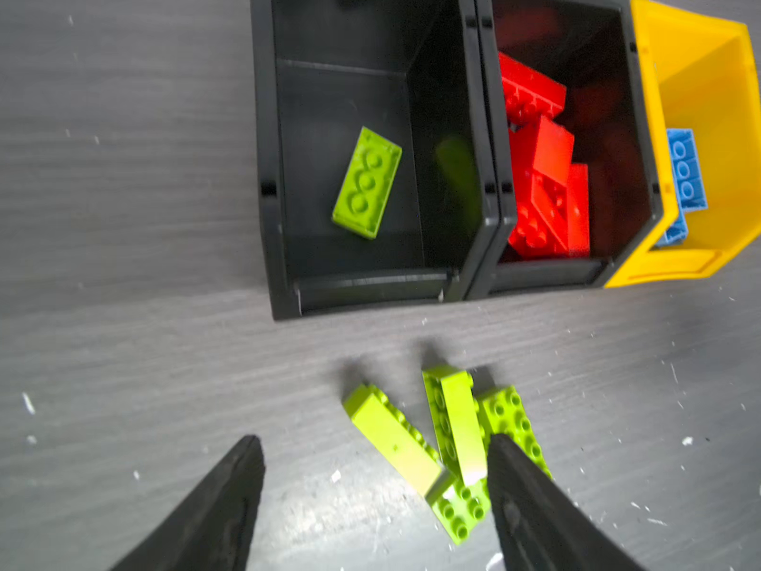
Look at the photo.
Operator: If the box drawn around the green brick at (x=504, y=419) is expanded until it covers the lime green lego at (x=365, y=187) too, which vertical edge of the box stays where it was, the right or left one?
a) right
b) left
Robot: a
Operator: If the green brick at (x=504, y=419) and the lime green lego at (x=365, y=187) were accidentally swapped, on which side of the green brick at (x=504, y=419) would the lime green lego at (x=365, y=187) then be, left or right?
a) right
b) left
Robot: a
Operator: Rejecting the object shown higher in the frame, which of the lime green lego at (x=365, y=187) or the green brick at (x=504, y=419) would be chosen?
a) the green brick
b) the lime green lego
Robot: a
